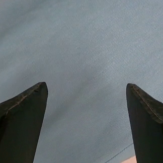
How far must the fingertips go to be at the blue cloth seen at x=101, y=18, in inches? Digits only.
3.4
